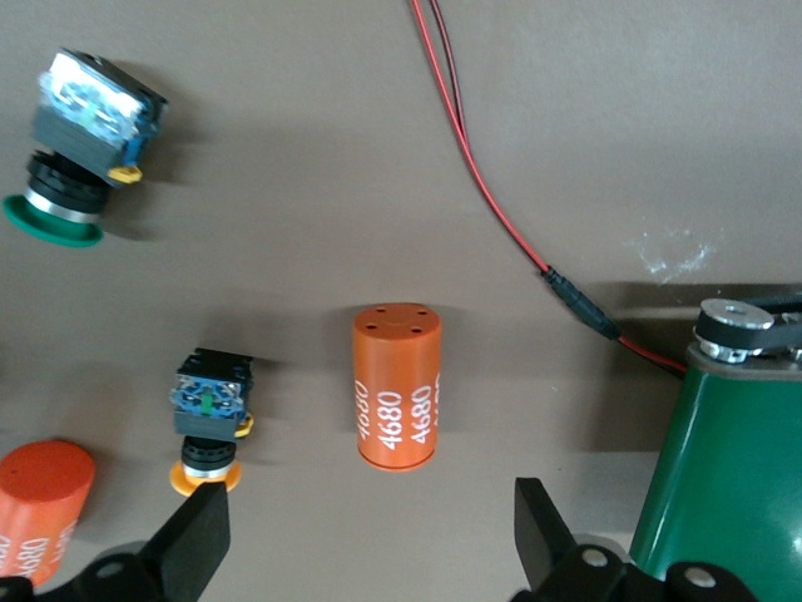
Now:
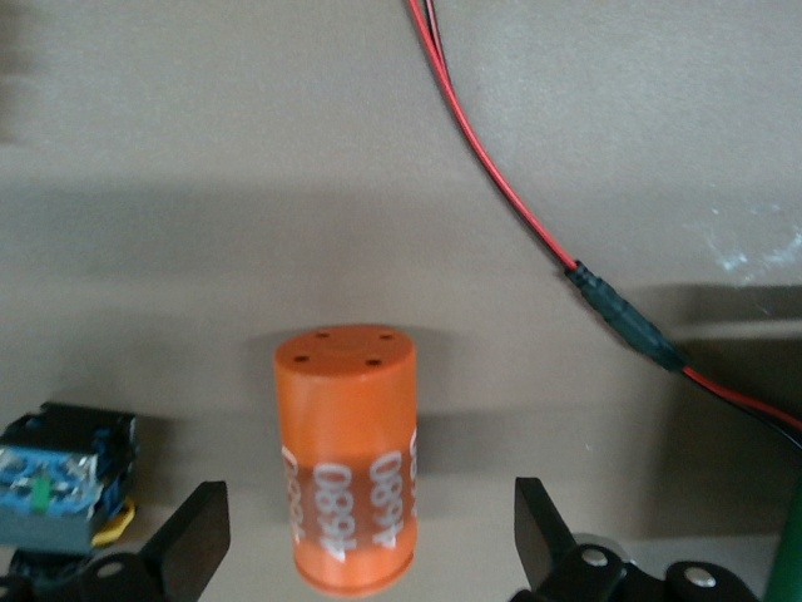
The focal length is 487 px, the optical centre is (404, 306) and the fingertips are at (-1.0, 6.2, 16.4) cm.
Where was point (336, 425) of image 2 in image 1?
[392, 368]
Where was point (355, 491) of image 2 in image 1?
[402, 407]
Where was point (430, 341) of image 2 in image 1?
[450, 315]
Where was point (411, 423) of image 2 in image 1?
[437, 368]
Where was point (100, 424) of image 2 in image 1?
[235, 363]
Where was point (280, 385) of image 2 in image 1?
[356, 342]
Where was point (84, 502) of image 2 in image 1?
[232, 410]
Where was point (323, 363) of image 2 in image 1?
[385, 330]
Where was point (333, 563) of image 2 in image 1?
[386, 450]
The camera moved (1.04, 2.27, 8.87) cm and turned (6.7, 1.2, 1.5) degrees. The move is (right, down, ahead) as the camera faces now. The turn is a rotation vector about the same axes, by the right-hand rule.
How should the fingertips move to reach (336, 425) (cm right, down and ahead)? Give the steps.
Same point in image 1: (392, 368)
Lens distortion: small
With the camera's turn undone = (392, 368) rotated by (-6.7, -1.2, -1.5) degrees = (384, 428)
Shift in x = 384 - 336 = 48 px
Pixels from centre = 384 - 404 = -20 px
Depth = (focal length * move right - pixels from centre * move ahead) / shift = (487 * 1.04 - (-20) * 8.87) / 48 = (506.48 - (-177.4)) / 48 = 683.88 / 48 = 14.2 cm
Right of the camera = (x - centre x) * depth / focal length = (336 - 404) * 14.2 / 487 = -2.0 cm
Down from the camera = (y - centre y) * depth / focal length = (425 - 306) * 14.2 / 487 = 3.5 cm
Offset = (right, down, depth) - fingertips = (-2.0, 3.5, 14.2) - (-1.0, 6.2, 16.4) = (-1.0, -2.7, -2.2) cm
Between the fingers? no
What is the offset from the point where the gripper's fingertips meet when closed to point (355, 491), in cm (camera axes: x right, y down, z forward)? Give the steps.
Same point in image 1: (402, 407)
Lens distortion: small
With the camera's turn undone = (402, 407) rotated by (-6.7, -1.2, -1.5) degrees = (395, 468)
Shift in x = 395 - 355 = 40 px
Pixels from centre = 395 - 404 = -9 px
Depth = (focal length * move right - pixels from centre * move ahead) / shift = (487 * 1.04 - (-9) * 8.87) / 40 = (506.48 - (-79.83)) / 40 = 586.31 / 40 = 14.7 cm
Right of the camera = (x - centre x) * depth / focal length = (355 - 404) * 14.7 / 487 = -1.5 cm
Down from the camera = (y - centre y) * depth / focal length = (491 - 306) * 14.7 / 487 = 5.6 cm
Offset = (right, down, depth) - fingertips = (-1.5, 5.6, 14.7) - (-1.0, 6.2, 16.4) = (-0.5, -0.6, -1.7) cm
Between the fingers? yes
